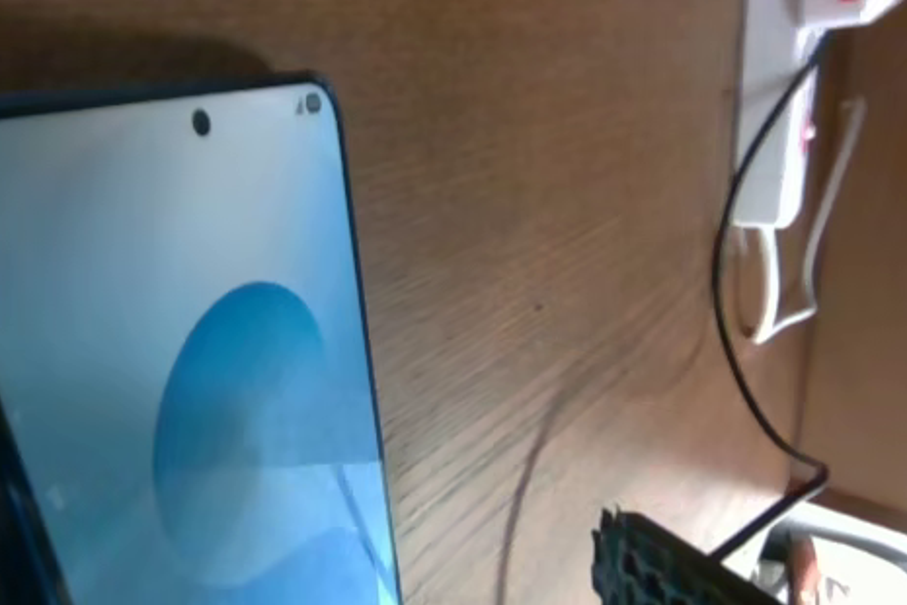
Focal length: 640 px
Query: is the phone seen at column 127, row 227 on the gripper's right side
Reply YES or NO.
Result: NO
Query: Where is the phone seen at column 127, row 227 vertically relative to where my hand is pointing, in the wrist camera image? Use millimeters.
Result: 48 mm up
